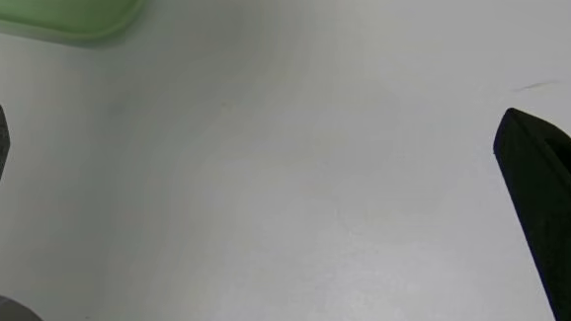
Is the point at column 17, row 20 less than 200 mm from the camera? no
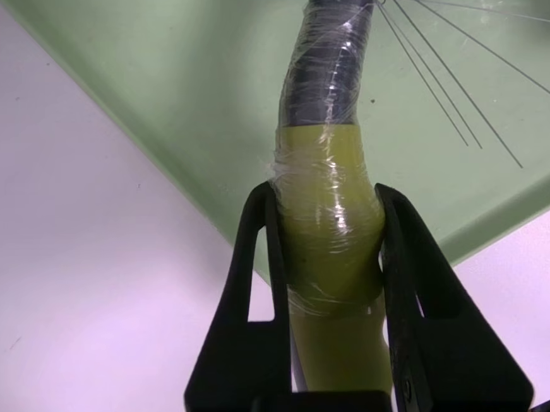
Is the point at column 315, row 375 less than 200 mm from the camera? yes
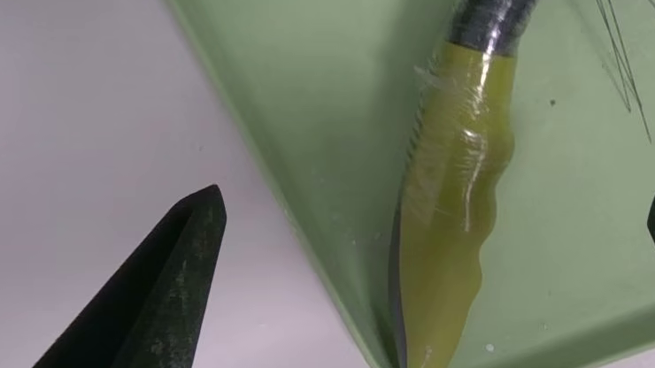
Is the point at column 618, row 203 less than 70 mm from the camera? no
